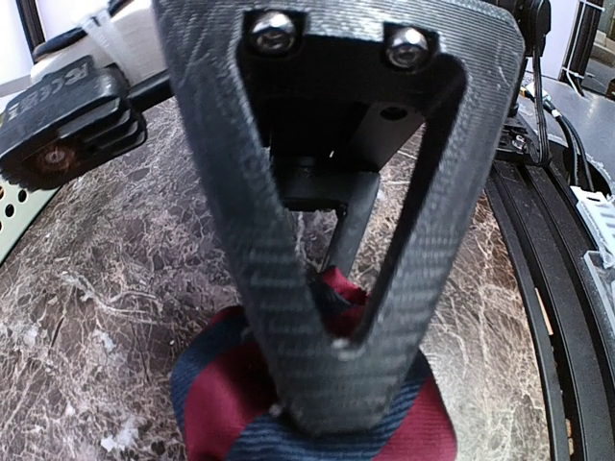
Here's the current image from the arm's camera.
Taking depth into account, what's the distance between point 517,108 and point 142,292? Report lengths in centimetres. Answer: 34.5 cm
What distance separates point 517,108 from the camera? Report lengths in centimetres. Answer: 25.8 cm
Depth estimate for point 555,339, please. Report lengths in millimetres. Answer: 122 mm
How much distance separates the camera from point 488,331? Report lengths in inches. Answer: 5.0 in
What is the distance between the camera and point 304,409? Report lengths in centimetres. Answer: 4.9 cm
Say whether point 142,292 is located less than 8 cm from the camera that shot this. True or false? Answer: False
